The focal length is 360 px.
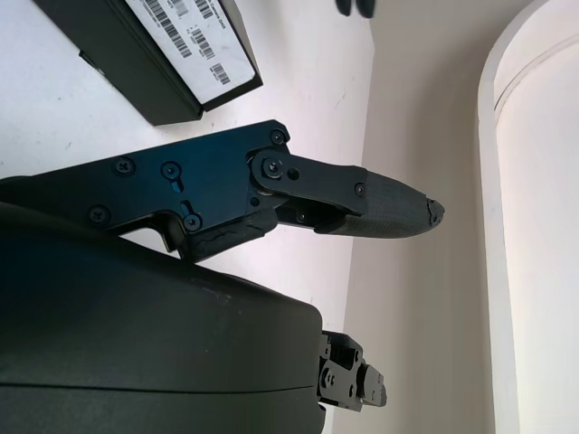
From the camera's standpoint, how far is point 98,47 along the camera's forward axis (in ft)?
0.575

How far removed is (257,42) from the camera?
361mm

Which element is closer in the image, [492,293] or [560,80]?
[492,293]

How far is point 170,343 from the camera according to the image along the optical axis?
0.208ft

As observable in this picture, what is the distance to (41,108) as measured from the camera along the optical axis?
0.163m

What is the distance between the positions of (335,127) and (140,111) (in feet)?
1.439

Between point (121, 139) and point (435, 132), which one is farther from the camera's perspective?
point (435, 132)

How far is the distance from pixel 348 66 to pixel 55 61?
62.8 centimetres

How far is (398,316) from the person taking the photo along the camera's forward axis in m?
0.739

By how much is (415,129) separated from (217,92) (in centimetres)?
79.0

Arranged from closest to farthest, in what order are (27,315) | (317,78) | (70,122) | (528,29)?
(27,315) < (70,122) < (317,78) < (528,29)

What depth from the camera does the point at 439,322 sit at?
706 millimetres

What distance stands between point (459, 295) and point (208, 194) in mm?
738

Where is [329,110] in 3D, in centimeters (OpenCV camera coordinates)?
(5.4, -17.6, 58.5)

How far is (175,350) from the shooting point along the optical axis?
64mm

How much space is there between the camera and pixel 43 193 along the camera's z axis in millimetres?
68

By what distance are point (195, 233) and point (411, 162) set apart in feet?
2.802

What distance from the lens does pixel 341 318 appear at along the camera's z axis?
0.592 m

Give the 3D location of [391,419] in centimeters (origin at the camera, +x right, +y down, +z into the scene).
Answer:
(17.7, 37.9, 66.4)

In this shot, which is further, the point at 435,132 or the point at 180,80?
the point at 435,132

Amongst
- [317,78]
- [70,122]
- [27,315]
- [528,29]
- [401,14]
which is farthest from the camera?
[401,14]

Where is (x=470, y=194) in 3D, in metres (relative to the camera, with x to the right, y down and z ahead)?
(0.384, -0.051, 0.783)

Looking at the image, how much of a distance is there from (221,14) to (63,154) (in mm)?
102
